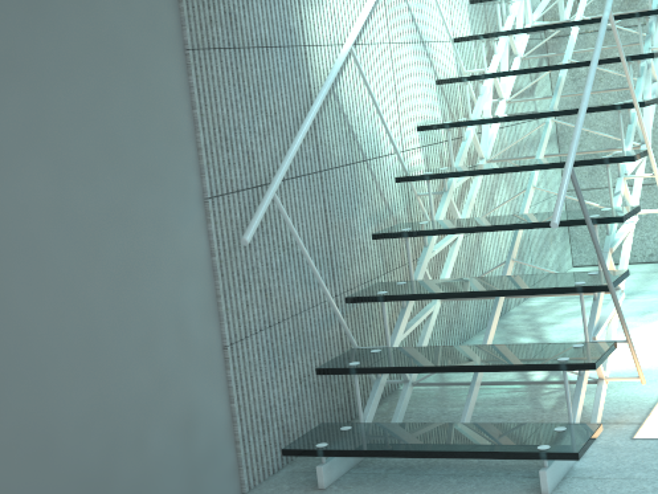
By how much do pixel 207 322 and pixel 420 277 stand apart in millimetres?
920

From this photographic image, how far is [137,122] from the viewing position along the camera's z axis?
296 centimetres

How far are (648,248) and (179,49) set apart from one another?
3506mm

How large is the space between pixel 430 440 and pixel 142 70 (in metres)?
1.22

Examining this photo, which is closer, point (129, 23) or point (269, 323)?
point (129, 23)

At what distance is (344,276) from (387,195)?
44 cm

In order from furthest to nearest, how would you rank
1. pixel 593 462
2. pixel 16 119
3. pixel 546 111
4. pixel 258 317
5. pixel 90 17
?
pixel 546 111, pixel 258 317, pixel 593 462, pixel 90 17, pixel 16 119

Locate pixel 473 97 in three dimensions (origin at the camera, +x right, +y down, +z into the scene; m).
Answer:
(0.59, -0.61, 4.75)

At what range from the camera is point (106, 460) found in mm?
2810

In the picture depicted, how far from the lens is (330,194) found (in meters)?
3.81

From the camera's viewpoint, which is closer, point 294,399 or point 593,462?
point 593,462

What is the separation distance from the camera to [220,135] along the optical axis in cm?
326

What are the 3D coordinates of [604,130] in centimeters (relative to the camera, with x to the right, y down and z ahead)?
(141, -59, 593)

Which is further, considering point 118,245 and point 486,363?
point 486,363

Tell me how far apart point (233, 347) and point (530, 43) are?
308cm

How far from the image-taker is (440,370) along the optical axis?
327 centimetres

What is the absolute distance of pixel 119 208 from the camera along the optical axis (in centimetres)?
288

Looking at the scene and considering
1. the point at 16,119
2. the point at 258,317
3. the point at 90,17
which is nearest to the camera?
the point at 16,119

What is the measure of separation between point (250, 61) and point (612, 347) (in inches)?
51.7

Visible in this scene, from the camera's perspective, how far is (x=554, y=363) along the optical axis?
3113 mm

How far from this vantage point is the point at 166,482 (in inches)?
118

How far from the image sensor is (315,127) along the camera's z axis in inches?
148

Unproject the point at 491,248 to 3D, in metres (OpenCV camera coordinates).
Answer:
(0.71, 0.01, 5.09)
